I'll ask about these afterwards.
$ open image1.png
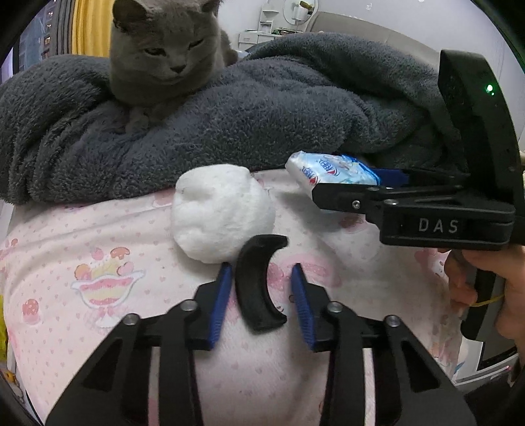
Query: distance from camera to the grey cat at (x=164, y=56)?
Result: around 4.3 in
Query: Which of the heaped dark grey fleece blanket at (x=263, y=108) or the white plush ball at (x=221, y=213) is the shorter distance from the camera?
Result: the white plush ball
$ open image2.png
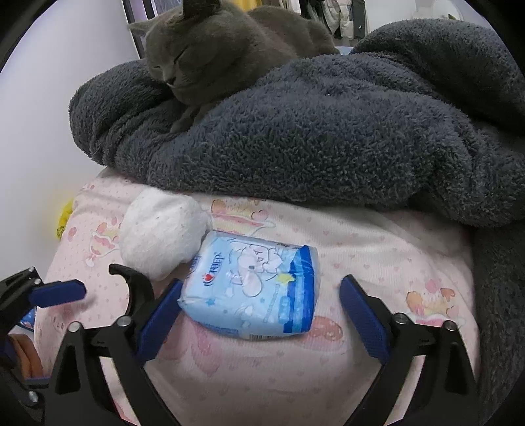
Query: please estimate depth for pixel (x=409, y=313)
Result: around 3.3 in
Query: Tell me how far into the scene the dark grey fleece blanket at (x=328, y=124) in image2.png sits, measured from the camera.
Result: around 4.1 in
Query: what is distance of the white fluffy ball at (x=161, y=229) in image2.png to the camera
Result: around 4.1 in
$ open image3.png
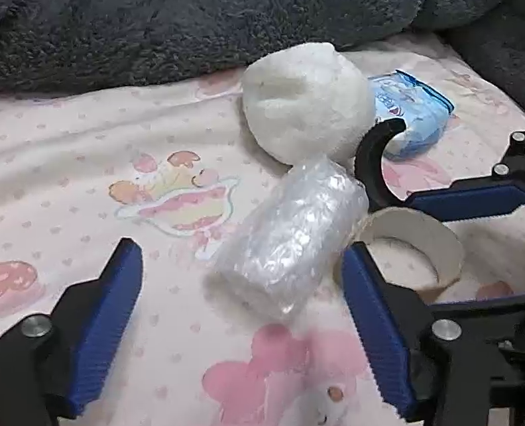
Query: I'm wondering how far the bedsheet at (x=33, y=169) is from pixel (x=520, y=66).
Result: around 15.4 in
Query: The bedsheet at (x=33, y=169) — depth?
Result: around 5.9 in
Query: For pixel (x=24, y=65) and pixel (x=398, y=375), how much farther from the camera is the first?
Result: around 3.5 in
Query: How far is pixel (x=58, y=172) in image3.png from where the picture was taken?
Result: around 6.1 in
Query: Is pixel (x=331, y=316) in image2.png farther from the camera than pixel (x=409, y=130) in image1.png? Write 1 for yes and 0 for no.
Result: 0
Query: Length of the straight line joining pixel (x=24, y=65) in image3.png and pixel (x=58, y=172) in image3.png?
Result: around 2.4 in
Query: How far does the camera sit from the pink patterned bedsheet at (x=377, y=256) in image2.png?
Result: around 4.5 in
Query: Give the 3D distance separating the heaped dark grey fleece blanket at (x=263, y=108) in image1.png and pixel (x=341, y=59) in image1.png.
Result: around 6.9 in
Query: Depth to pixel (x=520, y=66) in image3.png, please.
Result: around 12.1 in
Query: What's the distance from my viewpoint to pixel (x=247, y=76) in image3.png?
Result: around 7.9 in
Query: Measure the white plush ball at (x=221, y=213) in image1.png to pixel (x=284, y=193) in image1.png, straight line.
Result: around 3.5 in
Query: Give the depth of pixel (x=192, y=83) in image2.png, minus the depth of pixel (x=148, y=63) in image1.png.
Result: 1.5 in
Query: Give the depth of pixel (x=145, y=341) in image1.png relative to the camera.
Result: around 2.4 in
